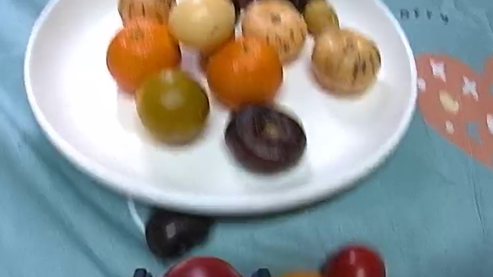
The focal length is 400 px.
Would 'it's to the right of the small round fruit at (172,105)' be a correct hint for locating the dark fruit at (263,138) in this photo? Answer: yes
If this photo were flipped left-to-right, would the small round fruit at (172,105) appear to the left or right of the dark fruit at (263,138)? Answer: right
